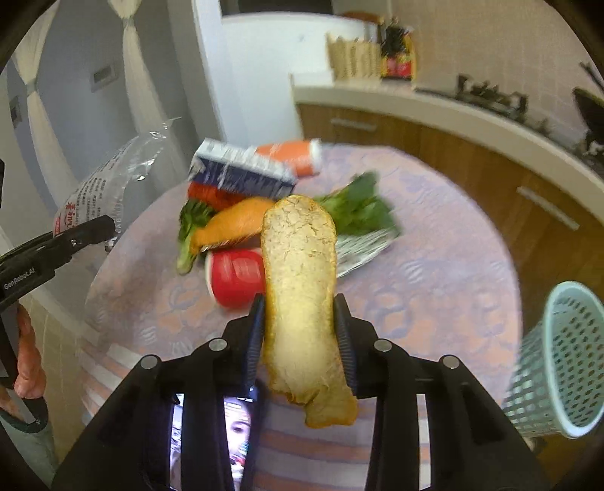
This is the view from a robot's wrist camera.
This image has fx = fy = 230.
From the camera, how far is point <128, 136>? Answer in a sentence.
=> The distance from the camera to point <128, 136> is 63.8 centimeters.
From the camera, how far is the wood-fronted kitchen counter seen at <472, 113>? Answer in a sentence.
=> The distance from the camera to the wood-fronted kitchen counter seen at <472, 113> is 26.3 centimeters.
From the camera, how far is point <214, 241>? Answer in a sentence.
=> The distance from the camera to point <214, 241> is 20.4 centimeters.
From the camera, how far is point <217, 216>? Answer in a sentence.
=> The distance from the camera to point <217, 216> is 21.8 centimeters.
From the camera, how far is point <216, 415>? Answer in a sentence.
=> The distance from the camera to point <216, 415> is 4.9 centimeters.
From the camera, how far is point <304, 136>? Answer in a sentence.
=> The distance from the camera to point <304, 136> is 70.0 centimeters.
